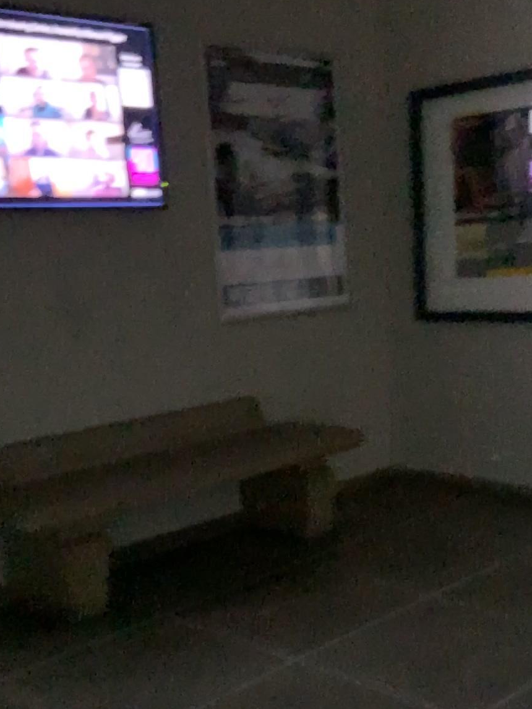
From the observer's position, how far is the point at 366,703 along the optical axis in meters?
2.77

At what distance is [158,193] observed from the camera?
432cm

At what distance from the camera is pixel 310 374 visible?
4983 mm

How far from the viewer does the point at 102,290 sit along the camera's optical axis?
417 centimetres

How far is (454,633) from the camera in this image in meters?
3.21

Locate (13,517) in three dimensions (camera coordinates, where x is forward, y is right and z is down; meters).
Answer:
(3.50, -0.88, 0.57)

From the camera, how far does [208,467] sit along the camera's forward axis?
399 centimetres

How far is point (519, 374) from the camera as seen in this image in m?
4.76

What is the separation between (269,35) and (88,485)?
2.29 meters

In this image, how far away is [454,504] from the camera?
4706mm

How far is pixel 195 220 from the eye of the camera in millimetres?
4499

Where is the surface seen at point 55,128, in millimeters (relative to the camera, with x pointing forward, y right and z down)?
(3933, -798, -856)

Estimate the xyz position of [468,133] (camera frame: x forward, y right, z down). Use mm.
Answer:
(4811, 968, -1053)
